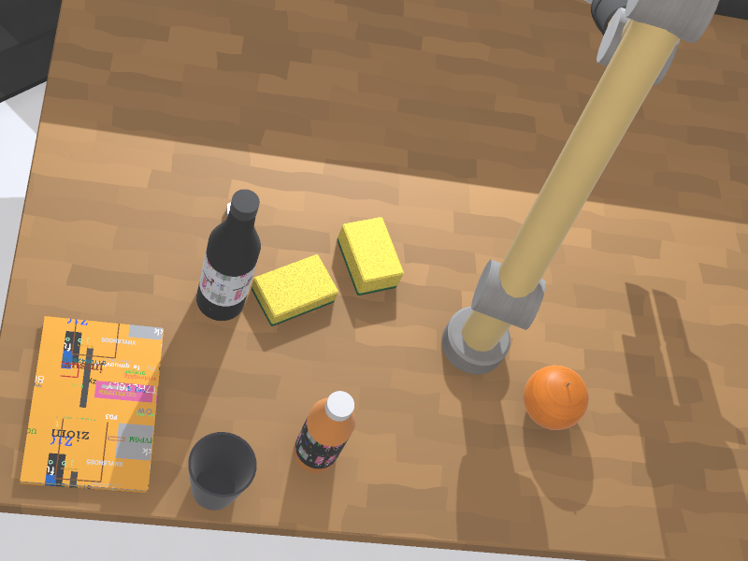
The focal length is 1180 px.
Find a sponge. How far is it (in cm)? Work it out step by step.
Position in the image: (294, 290)
Edge pixels: (259, 303), (329, 276)
Size in pixels = sqrt((329 - 259)**2 + (303 - 276)**2) = 75 px
Physical size ~ 9.5 cm
Depth = focal length * physical size / size in pixels = 1180 * 9.5 / 75 = 149.5 cm
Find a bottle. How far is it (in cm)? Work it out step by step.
Position in the image: (325, 432)
Edge pixels: (306, 421), (346, 441)
Size in pixels = sqrt((346 - 306)**2 + (441 - 421)**2) = 45 px
Physical size ~ 4.9 cm
Depth = focal length * physical size / size in pixels = 1180 * 4.9 / 45 = 128.5 cm
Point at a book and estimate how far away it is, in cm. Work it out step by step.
Position in the image: (93, 406)
Edge pixels: (83, 488), (100, 321)
Size in pixels = sqrt((100 - 83)**2 + (488 - 321)**2) = 168 px
Physical size ~ 20.3 cm
Depth = focal length * physical size / size in pixels = 1180 * 20.3 / 168 = 142.6 cm
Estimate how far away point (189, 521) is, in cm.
133.0
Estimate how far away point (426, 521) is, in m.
1.392
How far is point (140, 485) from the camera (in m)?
1.323
